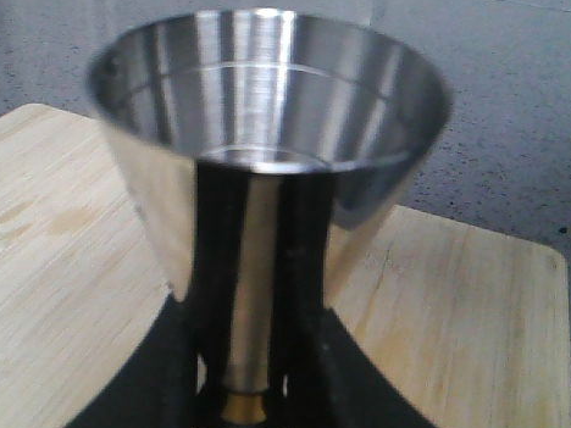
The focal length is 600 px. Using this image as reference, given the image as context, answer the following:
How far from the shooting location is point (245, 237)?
7.1 centimetres

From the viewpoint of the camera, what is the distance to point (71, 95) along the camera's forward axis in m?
0.376

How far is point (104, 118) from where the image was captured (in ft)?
0.260

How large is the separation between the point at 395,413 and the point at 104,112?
0.054 meters

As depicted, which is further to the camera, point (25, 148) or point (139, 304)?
point (25, 148)

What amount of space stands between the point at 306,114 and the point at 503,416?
12.8 centimetres

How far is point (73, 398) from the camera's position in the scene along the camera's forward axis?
0.595 ft

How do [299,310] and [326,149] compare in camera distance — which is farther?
[326,149]

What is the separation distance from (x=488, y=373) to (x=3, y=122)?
254 mm

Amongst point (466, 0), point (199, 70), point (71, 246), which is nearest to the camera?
point (199, 70)

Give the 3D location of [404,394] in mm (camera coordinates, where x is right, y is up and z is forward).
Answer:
(36, -55, 194)

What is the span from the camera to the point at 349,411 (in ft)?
0.252

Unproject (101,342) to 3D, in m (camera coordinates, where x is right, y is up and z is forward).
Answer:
(-0.060, -0.042, 0.199)

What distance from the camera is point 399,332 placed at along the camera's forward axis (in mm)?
215

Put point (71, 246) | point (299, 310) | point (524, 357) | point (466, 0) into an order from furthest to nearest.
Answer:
point (466, 0) > point (71, 246) > point (524, 357) > point (299, 310)

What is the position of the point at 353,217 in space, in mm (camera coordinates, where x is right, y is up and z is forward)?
(8, 0, 75)

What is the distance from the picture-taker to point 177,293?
0.293 feet

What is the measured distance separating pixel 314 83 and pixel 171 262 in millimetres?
46

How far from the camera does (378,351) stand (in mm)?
207

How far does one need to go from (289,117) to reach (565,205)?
0.252 metres

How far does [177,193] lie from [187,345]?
1.19 inches

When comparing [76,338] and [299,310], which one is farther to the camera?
[76,338]

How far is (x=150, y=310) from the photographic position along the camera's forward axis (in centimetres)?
21.2
